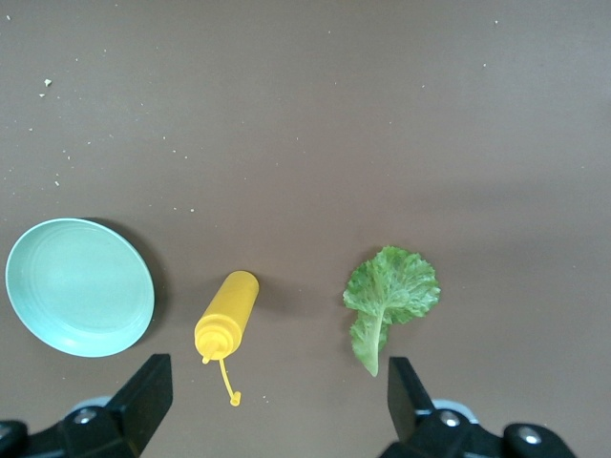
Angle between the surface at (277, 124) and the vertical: 90 degrees
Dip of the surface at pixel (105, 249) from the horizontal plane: 8 degrees
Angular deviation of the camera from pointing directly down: 14 degrees
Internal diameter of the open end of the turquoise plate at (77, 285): 188 mm
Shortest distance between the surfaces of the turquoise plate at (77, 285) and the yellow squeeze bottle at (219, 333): 102 mm
